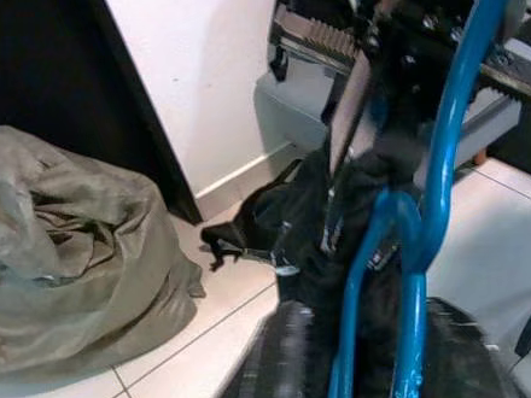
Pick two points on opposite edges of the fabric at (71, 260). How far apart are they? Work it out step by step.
Actual size ≈ 45.3 cm
Opposite edges: (71, 154), (71, 372)
Apparent size = 372 − 154 = 218 px
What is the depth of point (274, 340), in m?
0.084
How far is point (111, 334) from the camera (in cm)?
103.9
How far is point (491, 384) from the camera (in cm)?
7.1
